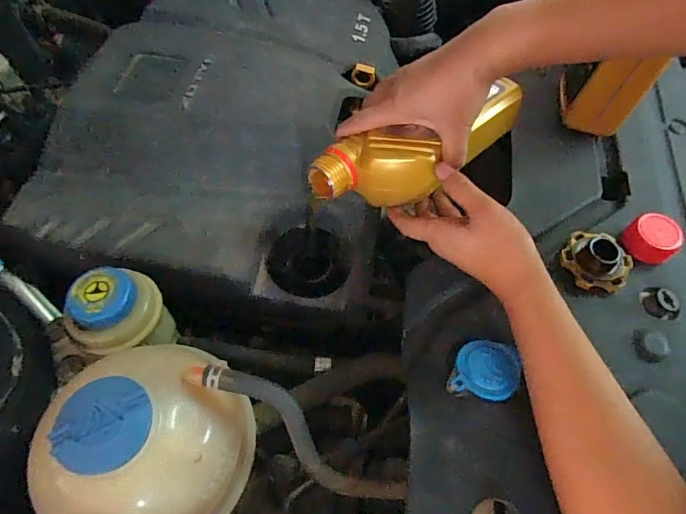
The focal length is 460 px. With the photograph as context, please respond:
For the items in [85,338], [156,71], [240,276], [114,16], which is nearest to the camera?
[85,338]

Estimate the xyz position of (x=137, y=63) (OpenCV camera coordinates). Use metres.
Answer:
(-0.265, -0.251, 0.595)

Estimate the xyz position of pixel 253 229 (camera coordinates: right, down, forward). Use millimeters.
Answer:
(-102, -32, 520)

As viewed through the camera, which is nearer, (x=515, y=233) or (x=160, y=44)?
(x=515, y=233)

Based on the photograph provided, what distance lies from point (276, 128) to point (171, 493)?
39.9 centimetres

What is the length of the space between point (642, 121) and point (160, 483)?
631mm

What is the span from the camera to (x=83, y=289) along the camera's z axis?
419 millimetres

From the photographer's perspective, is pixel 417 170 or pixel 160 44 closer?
pixel 417 170

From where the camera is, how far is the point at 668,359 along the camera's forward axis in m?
0.394

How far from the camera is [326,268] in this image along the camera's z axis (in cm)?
56.4

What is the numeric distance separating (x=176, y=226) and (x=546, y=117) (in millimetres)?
440

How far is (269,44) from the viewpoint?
0.656 meters

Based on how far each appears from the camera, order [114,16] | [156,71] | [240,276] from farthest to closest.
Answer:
1. [114,16]
2. [156,71]
3. [240,276]

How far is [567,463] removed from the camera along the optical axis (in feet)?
1.015

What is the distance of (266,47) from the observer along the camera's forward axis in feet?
2.129

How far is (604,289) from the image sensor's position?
0.419m

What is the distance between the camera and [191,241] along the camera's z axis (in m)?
0.507

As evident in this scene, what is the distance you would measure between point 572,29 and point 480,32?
6.8 centimetres

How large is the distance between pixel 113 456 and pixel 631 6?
460mm

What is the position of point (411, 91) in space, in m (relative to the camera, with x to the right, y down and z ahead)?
(0.061, -0.147, 0.403)

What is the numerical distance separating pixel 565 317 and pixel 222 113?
438 mm

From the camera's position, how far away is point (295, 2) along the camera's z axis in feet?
2.385
